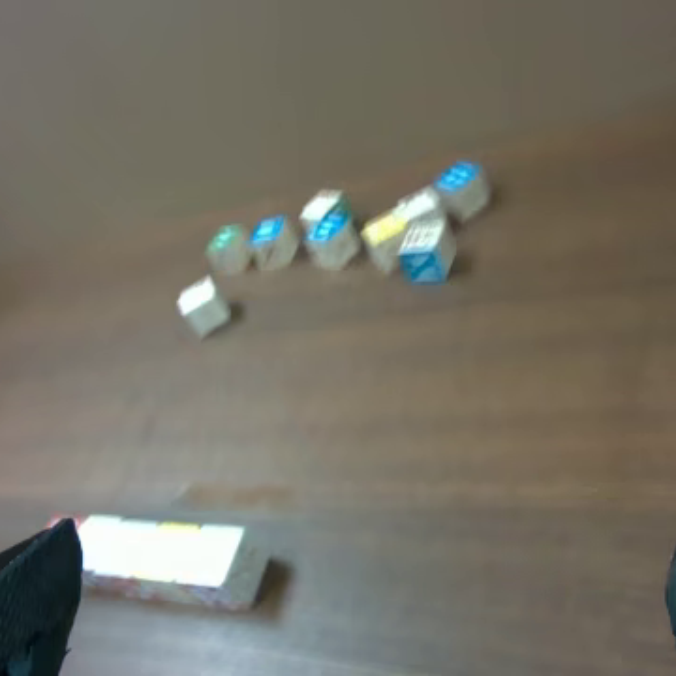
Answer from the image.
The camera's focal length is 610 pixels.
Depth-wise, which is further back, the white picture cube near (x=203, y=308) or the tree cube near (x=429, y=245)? the white picture cube
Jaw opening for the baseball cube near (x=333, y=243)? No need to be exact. 5 centimeters
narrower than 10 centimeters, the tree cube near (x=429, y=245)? yes
